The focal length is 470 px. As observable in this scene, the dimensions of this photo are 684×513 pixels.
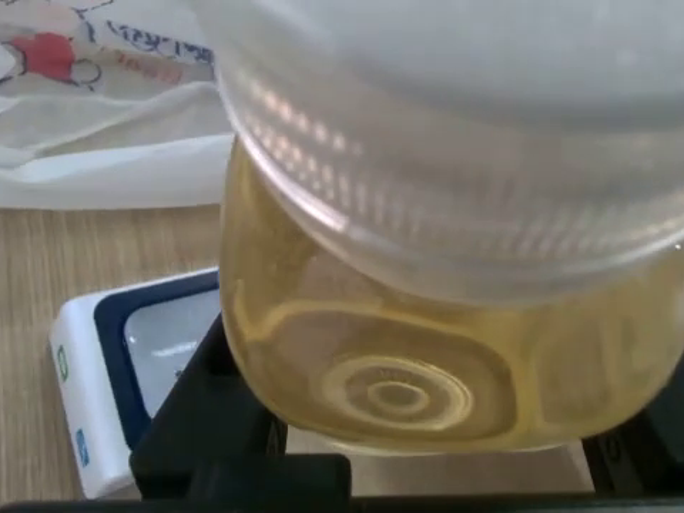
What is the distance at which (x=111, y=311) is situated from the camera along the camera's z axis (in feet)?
0.785

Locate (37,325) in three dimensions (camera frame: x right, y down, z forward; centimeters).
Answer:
(-16.9, 3.9, 27.2)

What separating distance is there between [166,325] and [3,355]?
0.297 ft

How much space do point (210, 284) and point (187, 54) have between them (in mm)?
231

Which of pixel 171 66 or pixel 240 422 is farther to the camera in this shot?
pixel 171 66

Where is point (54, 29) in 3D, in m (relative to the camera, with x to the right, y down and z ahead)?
(-0.208, -0.166, 0.352)

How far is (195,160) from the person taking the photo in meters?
0.295

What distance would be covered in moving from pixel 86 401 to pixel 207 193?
167 millimetres

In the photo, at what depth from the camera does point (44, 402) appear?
256mm

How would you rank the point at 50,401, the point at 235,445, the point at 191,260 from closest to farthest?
the point at 235,445 < the point at 50,401 < the point at 191,260

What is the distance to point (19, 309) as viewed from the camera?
271 millimetres

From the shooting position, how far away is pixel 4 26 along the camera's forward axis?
0.336 m

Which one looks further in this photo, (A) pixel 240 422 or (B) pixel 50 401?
(B) pixel 50 401

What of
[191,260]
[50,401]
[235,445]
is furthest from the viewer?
[191,260]

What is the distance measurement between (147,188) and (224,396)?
0.254 metres

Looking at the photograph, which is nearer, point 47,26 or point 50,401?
point 50,401

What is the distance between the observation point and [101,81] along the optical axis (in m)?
0.366

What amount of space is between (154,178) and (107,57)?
6.00 inches

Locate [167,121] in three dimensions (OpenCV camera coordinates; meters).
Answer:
(-0.133, -0.104, 0.368)

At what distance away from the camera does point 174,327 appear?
0.809ft

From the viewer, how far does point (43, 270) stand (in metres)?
0.288

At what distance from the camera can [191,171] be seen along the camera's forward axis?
1.001 feet

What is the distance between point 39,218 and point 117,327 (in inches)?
4.65
